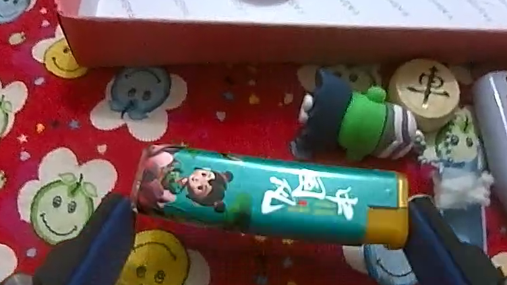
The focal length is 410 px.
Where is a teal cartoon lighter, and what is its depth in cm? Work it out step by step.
Position in the image: (247, 194)
Edges: (267, 234), (276, 160)
Size in the image = √((276 - 267)² + (234 - 160)²) = 75 px
Real size ≈ 2.1 cm
Depth = focal length · real size / size in the image = 410 · 2.1 / 75 = 11.5 cm
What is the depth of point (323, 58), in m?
0.171
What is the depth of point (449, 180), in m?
0.137
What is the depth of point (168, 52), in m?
0.161
